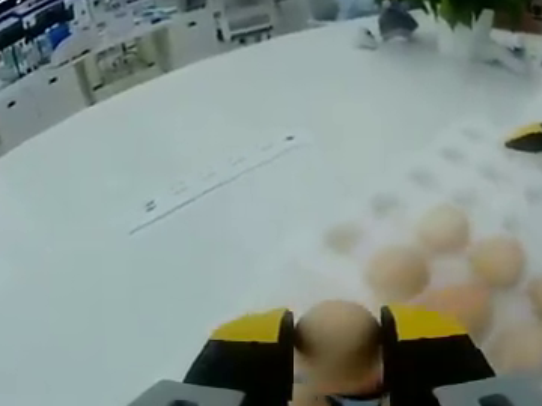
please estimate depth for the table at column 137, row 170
44.0cm.
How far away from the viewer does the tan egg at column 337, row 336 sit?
10.1cm.
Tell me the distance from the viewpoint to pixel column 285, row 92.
56.0cm.
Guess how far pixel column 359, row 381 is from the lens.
9.9cm.
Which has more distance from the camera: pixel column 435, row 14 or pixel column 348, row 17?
Pixel column 348, row 17.
